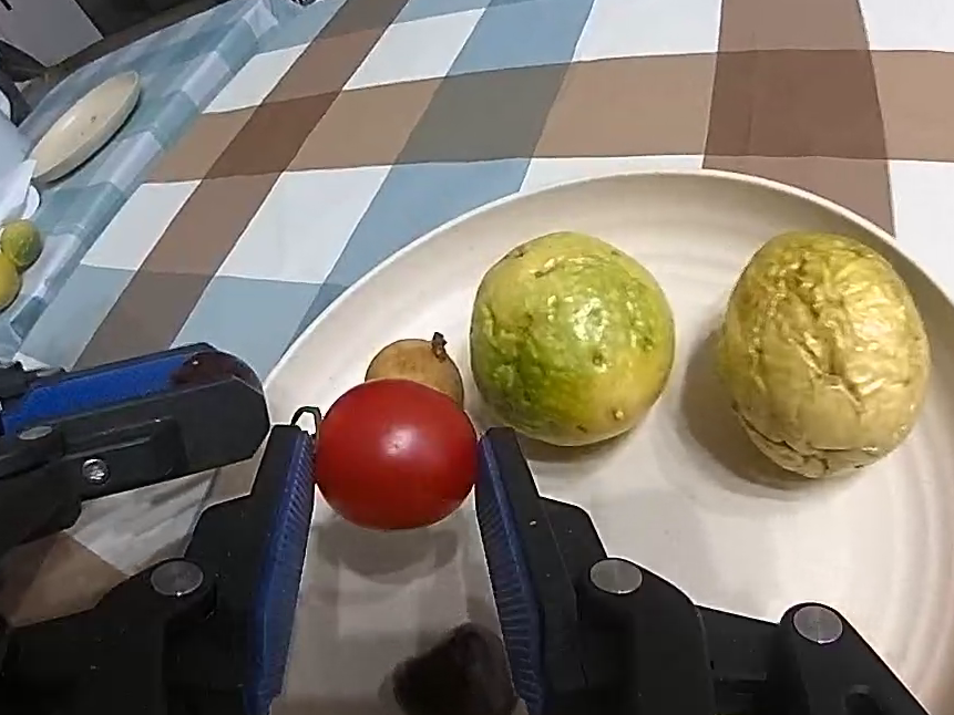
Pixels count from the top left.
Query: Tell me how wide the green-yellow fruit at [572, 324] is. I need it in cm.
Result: 4.6 cm
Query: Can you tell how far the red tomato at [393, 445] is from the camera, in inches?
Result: 4.6 in
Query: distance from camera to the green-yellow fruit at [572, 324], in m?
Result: 0.139 m
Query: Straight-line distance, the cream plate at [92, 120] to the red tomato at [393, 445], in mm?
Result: 848 mm
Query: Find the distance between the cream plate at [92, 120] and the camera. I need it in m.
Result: 0.823 m
